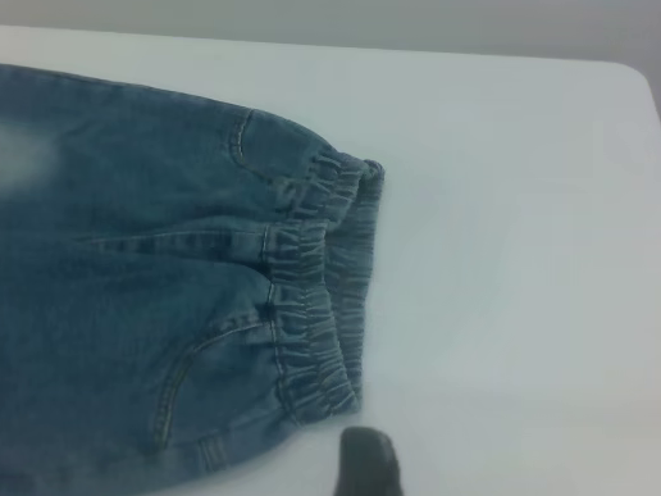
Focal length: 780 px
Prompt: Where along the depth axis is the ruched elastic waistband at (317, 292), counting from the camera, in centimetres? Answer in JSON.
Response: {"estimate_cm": 51.9}

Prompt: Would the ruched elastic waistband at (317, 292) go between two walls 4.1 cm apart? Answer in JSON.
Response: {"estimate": false}

